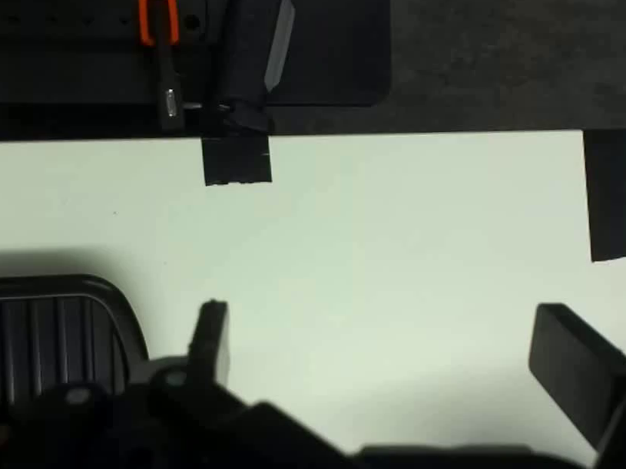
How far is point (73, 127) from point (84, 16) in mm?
82

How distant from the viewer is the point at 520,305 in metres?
0.49

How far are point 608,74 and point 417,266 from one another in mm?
1304

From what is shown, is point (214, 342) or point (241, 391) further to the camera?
point (241, 391)

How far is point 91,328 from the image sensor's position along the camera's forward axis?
0.38 m

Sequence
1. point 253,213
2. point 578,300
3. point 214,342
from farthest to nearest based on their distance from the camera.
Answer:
point 578,300 → point 253,213 → point 214,342

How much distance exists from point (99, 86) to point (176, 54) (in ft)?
0.21

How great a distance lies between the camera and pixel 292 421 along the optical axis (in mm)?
94

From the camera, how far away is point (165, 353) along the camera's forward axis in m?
0.40

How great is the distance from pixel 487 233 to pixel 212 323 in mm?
377

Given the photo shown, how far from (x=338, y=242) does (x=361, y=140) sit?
8.1 cm

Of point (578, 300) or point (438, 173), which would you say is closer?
point (438, 173)

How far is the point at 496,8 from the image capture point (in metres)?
1.40

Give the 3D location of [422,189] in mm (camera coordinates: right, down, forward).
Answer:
(86, -36, 456)

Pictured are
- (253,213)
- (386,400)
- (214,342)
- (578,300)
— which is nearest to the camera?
(214,342)

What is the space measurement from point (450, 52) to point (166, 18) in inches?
42.49

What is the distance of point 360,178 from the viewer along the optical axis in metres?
0.44

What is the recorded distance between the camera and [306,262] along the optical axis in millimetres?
430

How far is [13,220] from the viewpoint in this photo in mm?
368

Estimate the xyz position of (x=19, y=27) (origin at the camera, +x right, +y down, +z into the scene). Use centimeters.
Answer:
(-21.3, -15.1, 39.8)

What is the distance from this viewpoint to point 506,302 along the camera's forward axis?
48.3 cm

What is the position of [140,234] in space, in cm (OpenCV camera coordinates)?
(-12.3, 0.0, 39.3)

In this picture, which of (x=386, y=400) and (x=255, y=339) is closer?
(x=255, y=339)
